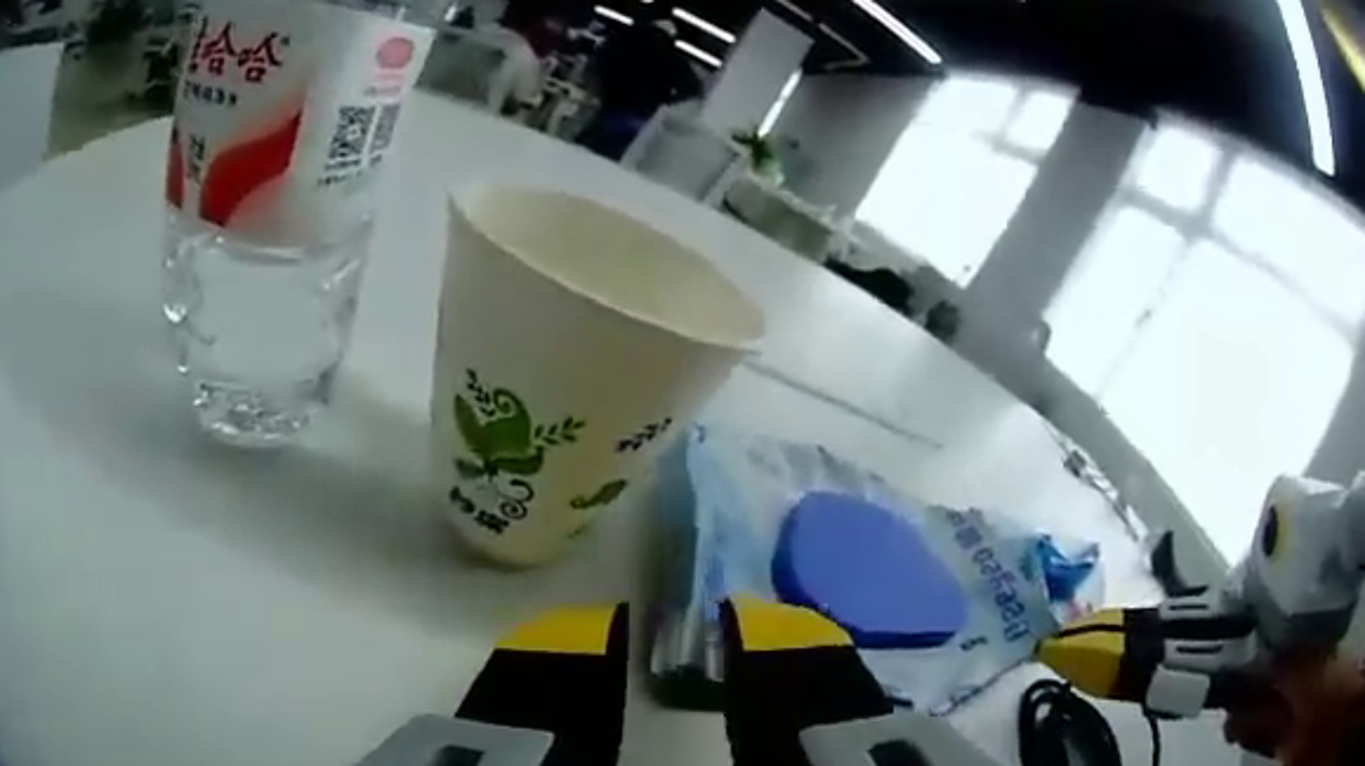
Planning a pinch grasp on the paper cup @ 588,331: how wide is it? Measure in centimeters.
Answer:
~5.8 centimeters
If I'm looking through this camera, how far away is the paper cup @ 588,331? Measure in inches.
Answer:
~3.2 inches
